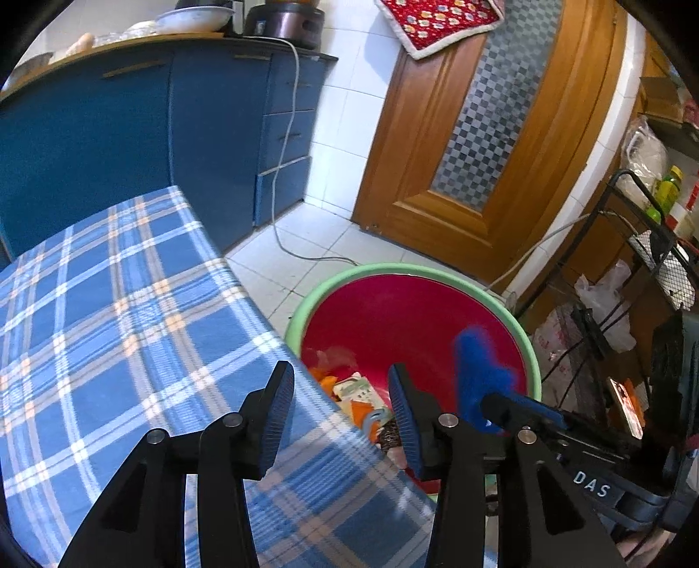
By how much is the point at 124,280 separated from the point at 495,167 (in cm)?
118.4

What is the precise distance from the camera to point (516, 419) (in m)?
0.122

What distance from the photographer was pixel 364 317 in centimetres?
32.6

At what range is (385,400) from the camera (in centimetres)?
42.2

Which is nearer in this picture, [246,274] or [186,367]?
[186,367]

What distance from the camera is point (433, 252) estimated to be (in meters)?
1.224

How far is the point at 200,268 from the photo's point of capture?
0.198 metres

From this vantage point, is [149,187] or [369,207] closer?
[149,187]

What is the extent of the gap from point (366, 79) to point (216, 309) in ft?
3.820

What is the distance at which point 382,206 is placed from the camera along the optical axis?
116.5 centimetres

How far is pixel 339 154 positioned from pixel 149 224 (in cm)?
111.6

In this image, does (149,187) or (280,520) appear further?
(149,187)

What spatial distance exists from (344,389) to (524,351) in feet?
0.911

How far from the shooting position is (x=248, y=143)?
29.97 inches

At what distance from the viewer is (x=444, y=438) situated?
0.070 metres

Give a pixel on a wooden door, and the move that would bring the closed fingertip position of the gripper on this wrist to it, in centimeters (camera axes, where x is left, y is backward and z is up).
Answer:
(459, 153), offset (-46.4, -76.4, 61.4)

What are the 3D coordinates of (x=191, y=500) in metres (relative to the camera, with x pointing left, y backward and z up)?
(0.078, -0.093, -0.104)

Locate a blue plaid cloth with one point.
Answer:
(109,306)

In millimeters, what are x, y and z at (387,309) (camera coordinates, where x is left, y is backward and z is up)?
(-54, -326, -14)
